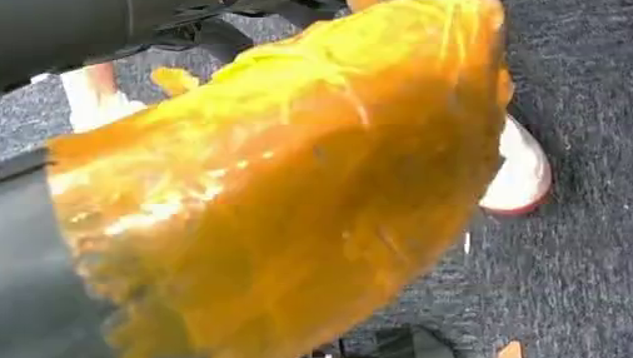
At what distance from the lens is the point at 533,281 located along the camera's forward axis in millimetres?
603

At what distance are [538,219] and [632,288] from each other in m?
0.112

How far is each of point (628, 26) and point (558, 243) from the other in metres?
0.250

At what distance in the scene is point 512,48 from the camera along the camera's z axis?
64.1 centimetres

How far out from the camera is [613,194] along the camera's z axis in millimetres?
583

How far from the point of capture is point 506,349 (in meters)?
0.606

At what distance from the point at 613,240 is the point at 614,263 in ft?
0.077

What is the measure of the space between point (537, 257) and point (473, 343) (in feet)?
0.394

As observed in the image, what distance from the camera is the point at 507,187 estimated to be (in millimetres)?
567

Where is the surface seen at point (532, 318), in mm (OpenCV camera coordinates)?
(235, 152, 600)

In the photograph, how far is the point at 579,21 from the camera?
61.7cm

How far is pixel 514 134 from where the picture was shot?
0.571 m

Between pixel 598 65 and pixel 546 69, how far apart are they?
5.4cm

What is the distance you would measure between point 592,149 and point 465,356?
0.877 feet

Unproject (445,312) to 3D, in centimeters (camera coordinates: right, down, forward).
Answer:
(14.9, 15.4, 63.5)

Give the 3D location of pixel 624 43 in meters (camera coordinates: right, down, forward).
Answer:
(0.338, -0.149, 0.597)

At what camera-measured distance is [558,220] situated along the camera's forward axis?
60.0 cm

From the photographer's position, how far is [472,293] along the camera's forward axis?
62.6 cm
